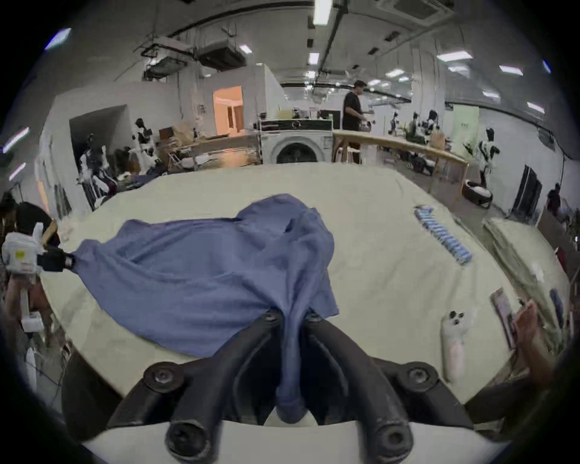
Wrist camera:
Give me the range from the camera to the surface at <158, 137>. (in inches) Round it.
Roughly 145 inches from the viewpoint.

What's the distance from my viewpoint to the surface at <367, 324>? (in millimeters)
It's roughly 217 millimeters from the lens.

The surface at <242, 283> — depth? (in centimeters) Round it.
Depth: 18 centimeters.

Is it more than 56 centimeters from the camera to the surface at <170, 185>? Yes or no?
Yes

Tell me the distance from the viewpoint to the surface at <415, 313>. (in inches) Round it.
About 9 inches.

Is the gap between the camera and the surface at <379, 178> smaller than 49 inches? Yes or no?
Yes

